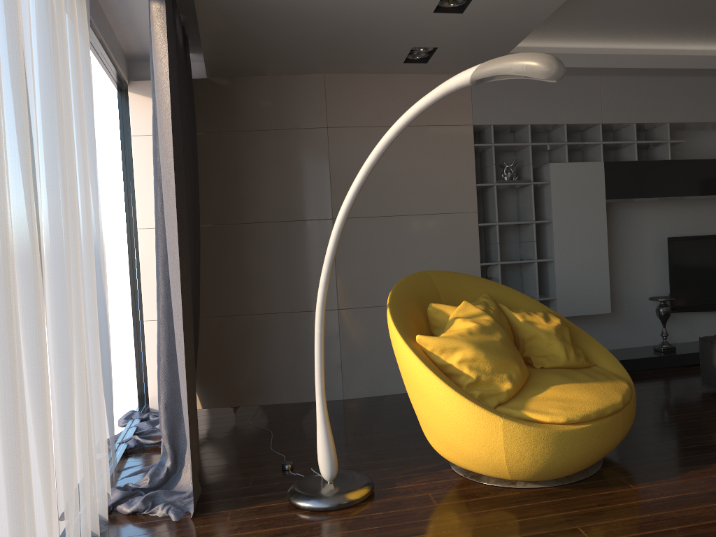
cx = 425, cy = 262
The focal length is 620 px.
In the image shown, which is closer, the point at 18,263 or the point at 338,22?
the point at 18,263

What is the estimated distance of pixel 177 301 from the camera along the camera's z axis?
273 centimetres

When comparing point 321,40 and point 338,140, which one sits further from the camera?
point 338,140

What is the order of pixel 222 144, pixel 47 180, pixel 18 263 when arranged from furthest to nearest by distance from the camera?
pixel 222 144 → pixel 47 180 → pixel 18 263

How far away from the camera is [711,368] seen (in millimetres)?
4274

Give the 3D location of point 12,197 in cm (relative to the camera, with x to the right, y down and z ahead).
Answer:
(-122, -19, 182)

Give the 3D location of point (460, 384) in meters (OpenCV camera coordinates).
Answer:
(0.16, 0.55, 2.77)

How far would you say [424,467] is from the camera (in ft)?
10.5

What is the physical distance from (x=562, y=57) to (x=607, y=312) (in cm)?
212

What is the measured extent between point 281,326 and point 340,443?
1333 millimetres

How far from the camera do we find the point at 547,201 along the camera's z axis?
17.0 ft

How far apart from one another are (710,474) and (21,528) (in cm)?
274

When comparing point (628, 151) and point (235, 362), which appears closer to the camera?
point (235, 362)

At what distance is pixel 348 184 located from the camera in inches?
186

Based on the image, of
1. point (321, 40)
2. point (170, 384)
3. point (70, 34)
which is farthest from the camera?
point (321, 40)

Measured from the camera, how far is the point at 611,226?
5623 mm

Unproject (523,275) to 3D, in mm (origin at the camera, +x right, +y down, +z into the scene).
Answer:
(849, 111, 5346)

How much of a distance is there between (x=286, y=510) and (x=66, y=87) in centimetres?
199

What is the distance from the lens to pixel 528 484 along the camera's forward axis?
2868 mm

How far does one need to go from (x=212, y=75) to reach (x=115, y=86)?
26.3 inches

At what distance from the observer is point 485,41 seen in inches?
163

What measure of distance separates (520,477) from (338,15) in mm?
2677

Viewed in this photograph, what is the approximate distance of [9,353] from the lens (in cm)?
163
